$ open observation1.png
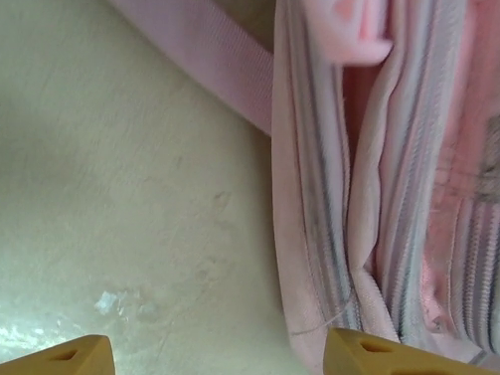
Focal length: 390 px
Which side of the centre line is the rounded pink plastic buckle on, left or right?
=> right
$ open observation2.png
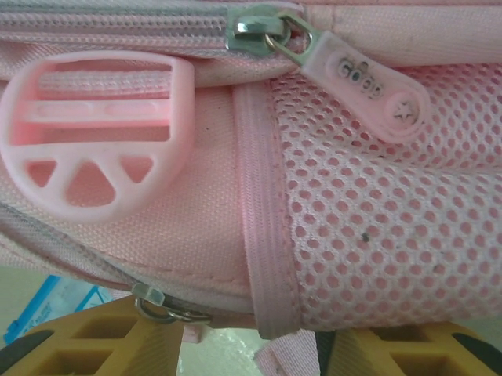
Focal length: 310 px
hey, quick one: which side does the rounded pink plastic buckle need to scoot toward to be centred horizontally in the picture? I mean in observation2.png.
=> right
